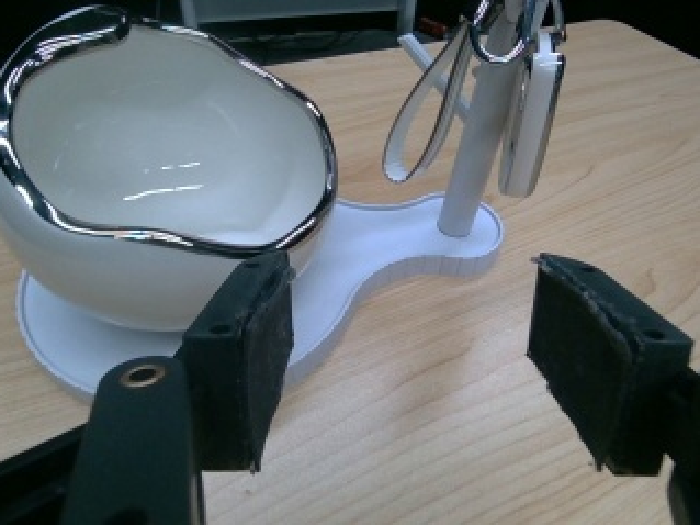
Depth comparison of the point at <589, 332> and the point at <31, 264>: the farther is the point at <31, 264>.
The point at <382, 143> sits 14.2 inches from the camera.
The point at <281, 196> appears at a camera distance of 10.1 inches.
The camera's distance to the point at <55, 124> comes out to 7.7 inches.
The camera is separated from the point at <20, 214> by 6.1 inches.
